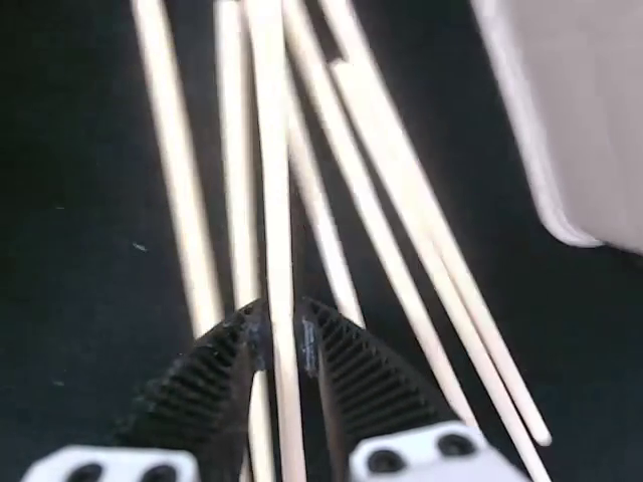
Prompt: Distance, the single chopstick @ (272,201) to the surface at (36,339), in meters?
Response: 0.083

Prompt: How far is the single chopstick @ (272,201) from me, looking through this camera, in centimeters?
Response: 12.2

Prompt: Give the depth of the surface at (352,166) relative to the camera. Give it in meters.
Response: 0.133

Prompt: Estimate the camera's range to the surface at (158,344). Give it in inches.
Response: 5.6

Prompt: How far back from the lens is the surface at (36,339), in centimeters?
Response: 13.5

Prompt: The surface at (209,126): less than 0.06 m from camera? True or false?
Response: False.

